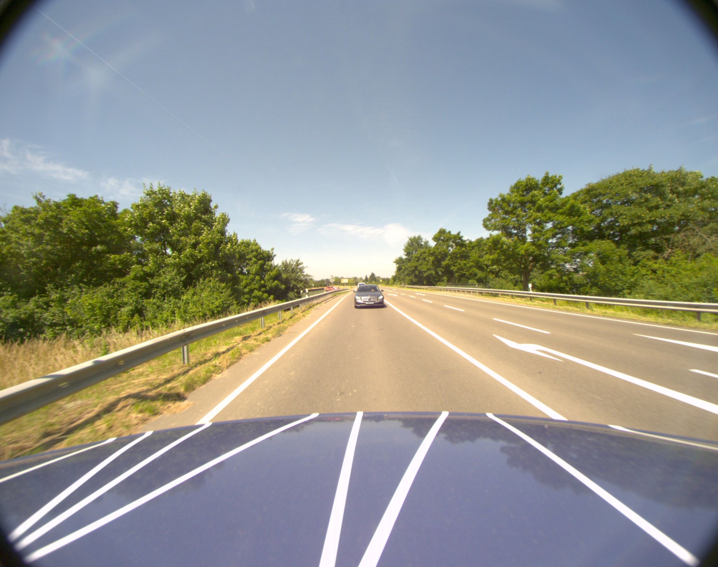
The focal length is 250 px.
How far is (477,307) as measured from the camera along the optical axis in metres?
15.0

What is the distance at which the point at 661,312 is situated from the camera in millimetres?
10682

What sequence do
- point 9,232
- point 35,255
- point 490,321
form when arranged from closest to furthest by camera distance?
point 490,321
point 35,255
point 9,232

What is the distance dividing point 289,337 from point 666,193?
24.6 metres

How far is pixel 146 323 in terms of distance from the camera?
1173 centimetres

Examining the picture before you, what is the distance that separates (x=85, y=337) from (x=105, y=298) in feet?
5.71

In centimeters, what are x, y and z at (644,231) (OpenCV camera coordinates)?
(1803, -347, 1601)

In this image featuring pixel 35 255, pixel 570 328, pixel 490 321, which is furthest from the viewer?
pixel 35 255

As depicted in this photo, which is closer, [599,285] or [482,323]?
[482,323]

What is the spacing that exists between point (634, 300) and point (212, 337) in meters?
17.5

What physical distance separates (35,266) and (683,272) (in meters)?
29.1

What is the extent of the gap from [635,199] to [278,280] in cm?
3501

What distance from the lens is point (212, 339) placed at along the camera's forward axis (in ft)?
18.2

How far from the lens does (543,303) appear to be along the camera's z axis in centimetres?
1621

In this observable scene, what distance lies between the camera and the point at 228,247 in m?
15.6

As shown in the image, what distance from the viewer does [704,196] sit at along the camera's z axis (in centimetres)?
1699

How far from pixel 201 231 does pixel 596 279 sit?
2401 centimetres

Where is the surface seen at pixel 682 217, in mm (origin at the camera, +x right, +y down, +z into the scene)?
(20132, -4292, 15770)

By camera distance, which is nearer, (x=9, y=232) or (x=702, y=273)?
(x=702, y=273)

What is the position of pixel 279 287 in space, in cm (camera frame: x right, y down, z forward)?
(-930, 16, 2911)

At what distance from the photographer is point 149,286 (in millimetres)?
12926

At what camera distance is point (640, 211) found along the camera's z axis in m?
16.1

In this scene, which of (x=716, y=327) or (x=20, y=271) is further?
(x=20, y=271)
